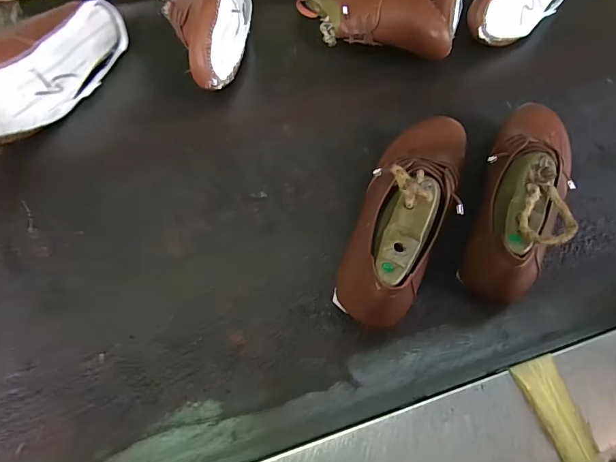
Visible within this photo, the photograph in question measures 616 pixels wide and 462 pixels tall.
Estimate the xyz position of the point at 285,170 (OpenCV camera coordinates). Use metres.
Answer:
(-0.024, -0.068, 0.434)

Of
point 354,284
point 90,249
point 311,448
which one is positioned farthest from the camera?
point 90,249

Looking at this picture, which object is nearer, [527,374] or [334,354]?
[527,374]

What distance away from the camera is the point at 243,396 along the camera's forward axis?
0.32 m

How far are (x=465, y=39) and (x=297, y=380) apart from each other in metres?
0.54

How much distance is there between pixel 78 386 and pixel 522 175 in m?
0.41

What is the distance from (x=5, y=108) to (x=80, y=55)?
0.372ft

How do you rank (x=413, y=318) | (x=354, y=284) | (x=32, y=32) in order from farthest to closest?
(x=32, y=32)
(x=413, y=318)
(x=354, y=284)

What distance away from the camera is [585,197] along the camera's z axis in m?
0.41

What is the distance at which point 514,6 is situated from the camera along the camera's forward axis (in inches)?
20.31

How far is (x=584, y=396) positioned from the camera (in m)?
0.27

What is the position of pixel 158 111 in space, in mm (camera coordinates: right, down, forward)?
(-182, -147, 488)

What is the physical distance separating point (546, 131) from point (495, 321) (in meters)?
0.22

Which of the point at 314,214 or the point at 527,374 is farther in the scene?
the point at 314,214

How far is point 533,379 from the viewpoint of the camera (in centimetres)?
27.9

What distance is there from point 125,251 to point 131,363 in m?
0.11

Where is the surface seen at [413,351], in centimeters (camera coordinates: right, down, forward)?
(9.3, 10.5, 33.2)

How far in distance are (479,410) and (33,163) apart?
49.7 cm

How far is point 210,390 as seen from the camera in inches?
12.59

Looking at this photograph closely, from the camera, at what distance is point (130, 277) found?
0.37 m

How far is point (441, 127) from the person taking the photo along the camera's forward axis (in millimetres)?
403

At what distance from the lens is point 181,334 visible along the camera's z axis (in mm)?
342

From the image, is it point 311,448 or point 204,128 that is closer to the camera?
point 311,448
